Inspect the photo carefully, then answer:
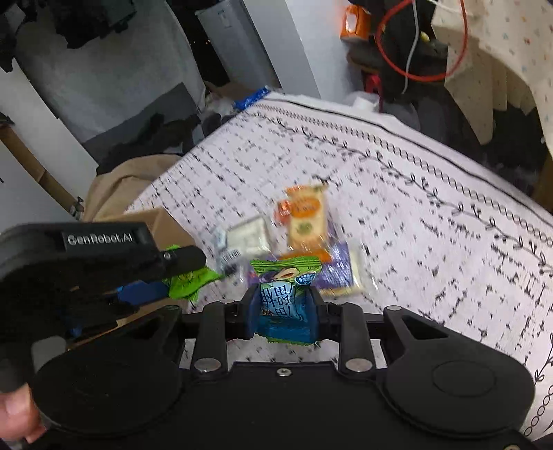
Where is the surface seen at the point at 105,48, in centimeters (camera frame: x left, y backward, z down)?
(118.6, -107.4, -118.2)

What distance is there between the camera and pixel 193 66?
1.548m

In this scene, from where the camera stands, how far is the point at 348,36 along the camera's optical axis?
68.7 cm

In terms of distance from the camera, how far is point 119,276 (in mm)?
100

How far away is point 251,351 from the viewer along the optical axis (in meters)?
0.235

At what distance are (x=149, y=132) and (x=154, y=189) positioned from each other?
4.088 ft

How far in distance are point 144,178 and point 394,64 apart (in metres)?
0.845

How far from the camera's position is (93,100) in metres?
1.235

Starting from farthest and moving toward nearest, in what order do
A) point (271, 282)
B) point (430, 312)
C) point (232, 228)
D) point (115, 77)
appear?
point (115, 77) > point (232, 228) > point (430, 312) > point (271, 282)

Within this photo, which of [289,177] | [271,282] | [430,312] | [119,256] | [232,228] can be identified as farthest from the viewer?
[289,177]

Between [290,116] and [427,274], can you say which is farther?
[290,116]

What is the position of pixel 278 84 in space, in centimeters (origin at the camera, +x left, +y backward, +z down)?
(3.0, -120.4, -74.8)

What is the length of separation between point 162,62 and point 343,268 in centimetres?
191.5

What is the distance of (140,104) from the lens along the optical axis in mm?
1483

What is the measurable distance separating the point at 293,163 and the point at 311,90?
61.7 cm

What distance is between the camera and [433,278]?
8.32 inches

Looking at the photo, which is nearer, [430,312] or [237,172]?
[430,312]

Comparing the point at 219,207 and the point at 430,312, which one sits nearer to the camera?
the point at 430,312

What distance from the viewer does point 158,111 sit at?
1.550 meters

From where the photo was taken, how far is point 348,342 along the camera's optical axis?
0.222 feet

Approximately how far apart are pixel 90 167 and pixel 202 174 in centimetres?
154.9

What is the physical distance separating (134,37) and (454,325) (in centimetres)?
204.5

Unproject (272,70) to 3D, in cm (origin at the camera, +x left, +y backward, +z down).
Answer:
(6.3, -117.7, -82.3)
